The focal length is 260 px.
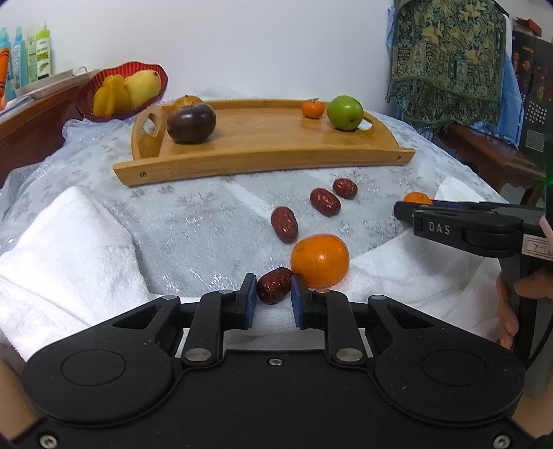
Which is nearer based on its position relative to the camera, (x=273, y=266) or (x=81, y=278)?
(x=81, y=278)

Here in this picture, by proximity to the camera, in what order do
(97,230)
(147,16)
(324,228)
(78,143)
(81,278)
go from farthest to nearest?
1. (147,16)
2. (78,143)
3. (324,228)
4. (97,230)
5. (81,278)

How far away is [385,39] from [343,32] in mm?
157

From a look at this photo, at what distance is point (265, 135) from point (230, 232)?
186 millimetres

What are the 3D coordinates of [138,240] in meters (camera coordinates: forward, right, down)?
(0.187, -0.110, 0.019)

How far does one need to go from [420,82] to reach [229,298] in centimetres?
79.7

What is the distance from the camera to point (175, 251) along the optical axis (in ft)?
0.605

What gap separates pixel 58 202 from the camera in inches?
6.37

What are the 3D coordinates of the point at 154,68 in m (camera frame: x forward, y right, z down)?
(0.488, -0.286, -0.353)

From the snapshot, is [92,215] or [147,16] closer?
[92,215]

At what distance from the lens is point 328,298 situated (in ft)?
0.321

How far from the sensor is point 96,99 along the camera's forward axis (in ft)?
1.195

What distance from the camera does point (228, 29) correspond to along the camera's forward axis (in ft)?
1.896

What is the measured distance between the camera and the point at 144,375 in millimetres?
47

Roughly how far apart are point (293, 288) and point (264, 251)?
0.070 meters

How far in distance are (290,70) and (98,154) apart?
1.980 feet

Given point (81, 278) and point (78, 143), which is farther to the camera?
point (78, 143)

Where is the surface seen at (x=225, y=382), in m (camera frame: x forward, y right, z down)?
(0.050, -0.012, 0.038)

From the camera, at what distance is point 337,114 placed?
373 millimetres

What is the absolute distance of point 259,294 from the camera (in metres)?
0.141

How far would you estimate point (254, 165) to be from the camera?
26.7cm

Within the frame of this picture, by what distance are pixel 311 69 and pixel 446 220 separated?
718 millimetres

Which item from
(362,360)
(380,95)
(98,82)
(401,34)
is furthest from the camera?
(380,95)
